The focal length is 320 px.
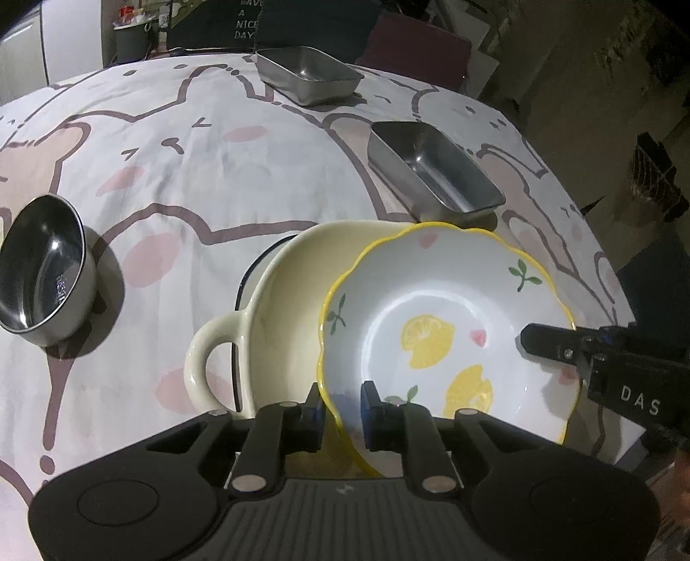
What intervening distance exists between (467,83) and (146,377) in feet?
8.615

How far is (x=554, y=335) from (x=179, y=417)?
8.68 inches

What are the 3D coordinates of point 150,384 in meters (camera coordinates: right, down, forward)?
(-0.118, 0.042, 0.169)

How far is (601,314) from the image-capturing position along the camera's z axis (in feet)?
1.108

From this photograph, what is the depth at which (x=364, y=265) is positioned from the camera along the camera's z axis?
166 millimetres

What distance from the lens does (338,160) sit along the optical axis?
307 millimetres

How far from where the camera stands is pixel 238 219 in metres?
0.240

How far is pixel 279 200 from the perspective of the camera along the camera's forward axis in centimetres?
26.0

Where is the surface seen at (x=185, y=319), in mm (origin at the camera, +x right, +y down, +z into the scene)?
(-104, 3, 193)

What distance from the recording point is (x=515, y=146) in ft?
1.606

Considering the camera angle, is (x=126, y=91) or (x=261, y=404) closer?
(x=261, y=404)

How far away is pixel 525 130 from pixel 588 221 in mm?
1104

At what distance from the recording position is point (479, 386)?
0.590ft

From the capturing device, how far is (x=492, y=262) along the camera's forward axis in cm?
18.1

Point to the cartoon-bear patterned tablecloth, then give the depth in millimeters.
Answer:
[181,143], 264 millimeters

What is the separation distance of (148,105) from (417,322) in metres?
0.401

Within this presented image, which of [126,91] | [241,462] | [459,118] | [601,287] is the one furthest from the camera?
[459,118]

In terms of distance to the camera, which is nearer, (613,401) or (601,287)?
(613,401)
